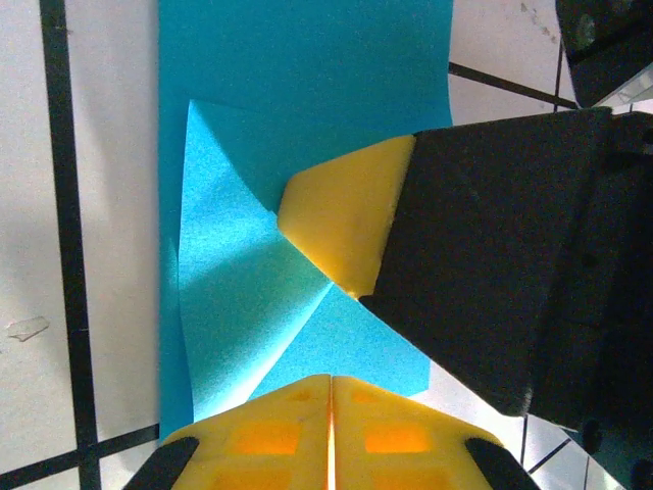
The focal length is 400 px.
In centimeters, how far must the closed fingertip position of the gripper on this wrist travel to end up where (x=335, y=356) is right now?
3.3

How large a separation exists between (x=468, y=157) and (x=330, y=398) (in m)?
0.052

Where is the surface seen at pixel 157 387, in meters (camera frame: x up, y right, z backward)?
(-0.033, -0.039, -0.094)

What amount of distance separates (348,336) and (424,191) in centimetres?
6.7

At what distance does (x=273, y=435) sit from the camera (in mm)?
72

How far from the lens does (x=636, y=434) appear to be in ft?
0.217

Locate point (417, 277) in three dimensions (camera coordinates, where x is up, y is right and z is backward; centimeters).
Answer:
(-0.5, 1.7, -7.5)

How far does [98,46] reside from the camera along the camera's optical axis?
0.257 ft

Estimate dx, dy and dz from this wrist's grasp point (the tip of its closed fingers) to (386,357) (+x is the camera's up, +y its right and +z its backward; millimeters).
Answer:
(-4, 20, -47)

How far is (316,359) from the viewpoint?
0.402ft

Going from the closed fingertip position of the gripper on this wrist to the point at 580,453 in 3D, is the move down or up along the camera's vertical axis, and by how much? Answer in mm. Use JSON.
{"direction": "down", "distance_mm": 107}

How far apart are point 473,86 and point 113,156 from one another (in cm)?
12.8

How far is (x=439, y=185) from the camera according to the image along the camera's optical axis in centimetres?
7.5

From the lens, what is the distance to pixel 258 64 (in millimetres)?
99

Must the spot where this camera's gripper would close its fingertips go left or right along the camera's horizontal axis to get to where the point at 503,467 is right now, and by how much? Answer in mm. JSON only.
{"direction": "right", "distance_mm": 24}

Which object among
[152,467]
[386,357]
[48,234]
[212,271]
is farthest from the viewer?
[386,357]

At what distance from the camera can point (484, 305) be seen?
7.0cm

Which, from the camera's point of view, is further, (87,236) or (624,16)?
(624,16)

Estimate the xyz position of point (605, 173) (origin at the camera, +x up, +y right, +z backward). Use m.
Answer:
(0.013, 0.048, -0.069)

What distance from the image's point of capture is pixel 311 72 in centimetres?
10.8

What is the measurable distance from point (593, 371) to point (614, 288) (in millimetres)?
15

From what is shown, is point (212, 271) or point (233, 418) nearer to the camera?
point (233, 418)

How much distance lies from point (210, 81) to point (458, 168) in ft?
0.193

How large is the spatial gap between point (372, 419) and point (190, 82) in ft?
0.260

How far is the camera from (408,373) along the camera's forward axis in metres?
0.149

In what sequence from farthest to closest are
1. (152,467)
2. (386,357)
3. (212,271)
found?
(386,357) → (212,271) → (152,467)

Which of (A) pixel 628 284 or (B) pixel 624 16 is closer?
(A) pixel 628 284
